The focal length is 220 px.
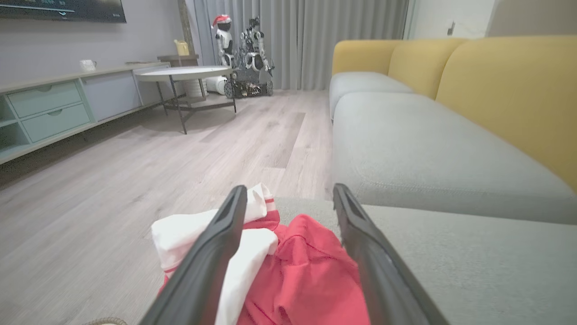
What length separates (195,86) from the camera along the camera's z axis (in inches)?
118.54

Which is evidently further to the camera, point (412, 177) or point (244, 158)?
point (244, 158)

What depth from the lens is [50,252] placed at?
0.769 meters

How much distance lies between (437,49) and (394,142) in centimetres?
118.4

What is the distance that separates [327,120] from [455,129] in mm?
1401

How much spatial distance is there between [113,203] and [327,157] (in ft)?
3.855

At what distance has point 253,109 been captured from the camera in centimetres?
247.7

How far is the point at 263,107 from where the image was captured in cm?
258.7

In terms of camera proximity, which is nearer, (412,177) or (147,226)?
(412,177)

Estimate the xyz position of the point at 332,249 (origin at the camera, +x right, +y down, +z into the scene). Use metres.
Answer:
(0.041, 0.072, 0.204)

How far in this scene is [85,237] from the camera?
83.3 centimetres

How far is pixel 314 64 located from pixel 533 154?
320.9cm

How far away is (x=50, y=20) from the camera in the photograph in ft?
4.907

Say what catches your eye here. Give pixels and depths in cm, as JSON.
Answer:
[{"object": "round table", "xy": [185, 72], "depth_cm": 169.9}, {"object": "low cabinet", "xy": [45, 104], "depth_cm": 128.4}, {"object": "red cloth", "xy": [307, 266], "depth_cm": 18.8}]

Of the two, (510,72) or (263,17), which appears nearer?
(510,72)

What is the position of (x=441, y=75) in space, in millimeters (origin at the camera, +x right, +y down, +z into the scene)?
(954, -603, 1346)

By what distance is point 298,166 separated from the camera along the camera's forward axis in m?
1.322

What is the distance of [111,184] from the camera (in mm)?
1163
